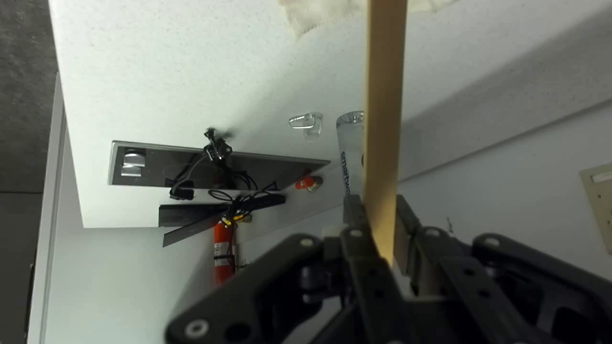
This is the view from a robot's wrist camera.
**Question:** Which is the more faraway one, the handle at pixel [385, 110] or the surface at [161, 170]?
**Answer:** the surface at [161, 170]

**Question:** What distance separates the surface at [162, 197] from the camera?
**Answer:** 115 cm

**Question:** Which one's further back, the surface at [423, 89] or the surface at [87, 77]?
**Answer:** the surface at [423, 89]

